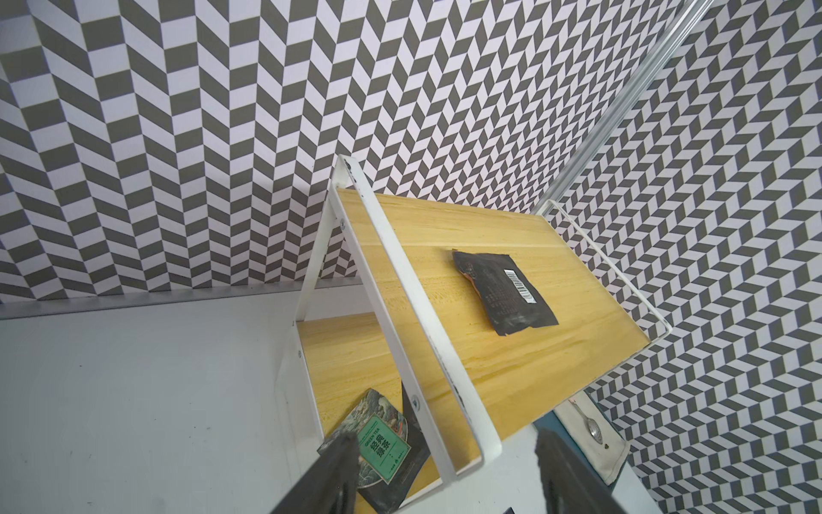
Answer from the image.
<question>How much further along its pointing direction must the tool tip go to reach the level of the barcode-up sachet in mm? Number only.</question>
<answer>169</answer>
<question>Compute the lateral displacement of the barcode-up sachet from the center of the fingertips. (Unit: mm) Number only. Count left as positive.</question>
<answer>-75</answer>
